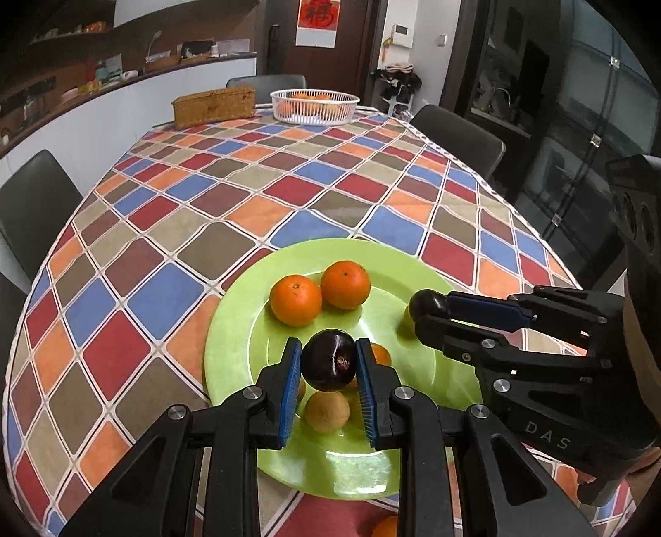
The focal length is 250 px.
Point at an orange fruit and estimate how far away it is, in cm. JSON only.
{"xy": [294, 299], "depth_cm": 18.1}
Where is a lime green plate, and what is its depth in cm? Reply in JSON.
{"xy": [338, 465], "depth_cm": 12.6}
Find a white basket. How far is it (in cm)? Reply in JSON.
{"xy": [336, 110], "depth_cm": 56.9}
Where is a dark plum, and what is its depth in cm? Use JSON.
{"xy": [329, 358], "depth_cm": 10.6}
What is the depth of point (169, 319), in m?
0.19
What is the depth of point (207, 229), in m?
0.27
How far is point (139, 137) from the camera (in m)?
1.20
